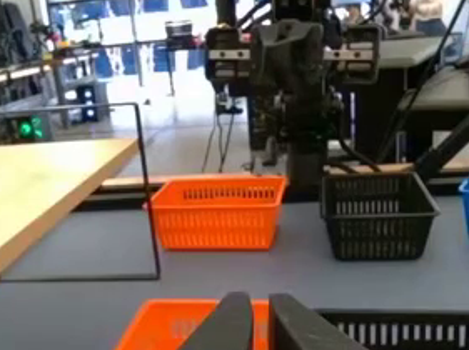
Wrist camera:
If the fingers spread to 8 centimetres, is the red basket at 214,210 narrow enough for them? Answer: no
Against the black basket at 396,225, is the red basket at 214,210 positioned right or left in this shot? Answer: left
